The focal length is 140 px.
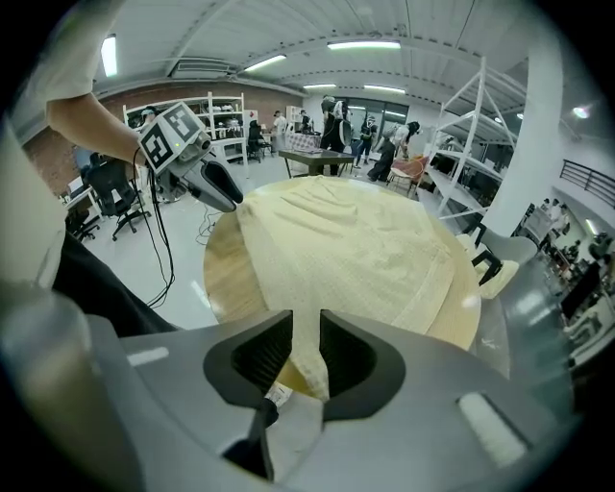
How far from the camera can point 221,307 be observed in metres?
0.149

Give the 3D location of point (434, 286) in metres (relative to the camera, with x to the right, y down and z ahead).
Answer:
(0.189, 0.071, 0.169)

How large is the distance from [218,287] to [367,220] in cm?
29.5

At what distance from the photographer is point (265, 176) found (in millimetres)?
2752

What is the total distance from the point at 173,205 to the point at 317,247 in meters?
2.646

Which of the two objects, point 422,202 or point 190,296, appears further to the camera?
point 422,202

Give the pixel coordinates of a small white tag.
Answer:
[279,394]

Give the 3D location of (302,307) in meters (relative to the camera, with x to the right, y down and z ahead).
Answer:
(-0.006, 0.073, 0.148)

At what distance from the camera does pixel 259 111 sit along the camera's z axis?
393.4cm

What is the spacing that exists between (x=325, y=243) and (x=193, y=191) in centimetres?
23.2

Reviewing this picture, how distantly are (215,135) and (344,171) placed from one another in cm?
352.2

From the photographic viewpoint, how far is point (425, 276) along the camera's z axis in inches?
7.22

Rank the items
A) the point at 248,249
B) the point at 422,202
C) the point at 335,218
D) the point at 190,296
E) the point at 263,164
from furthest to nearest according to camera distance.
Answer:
the point at 263,164 > the point at 422,202 > the point at 190,296 > the point at 335,218 > the point at 248,249

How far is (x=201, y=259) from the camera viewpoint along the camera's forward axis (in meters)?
1.064

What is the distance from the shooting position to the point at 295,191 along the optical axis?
14.72 inches

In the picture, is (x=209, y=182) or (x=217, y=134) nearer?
(x=209, y=182)

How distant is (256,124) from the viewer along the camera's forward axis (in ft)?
10.763

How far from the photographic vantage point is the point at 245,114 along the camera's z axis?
3.311m
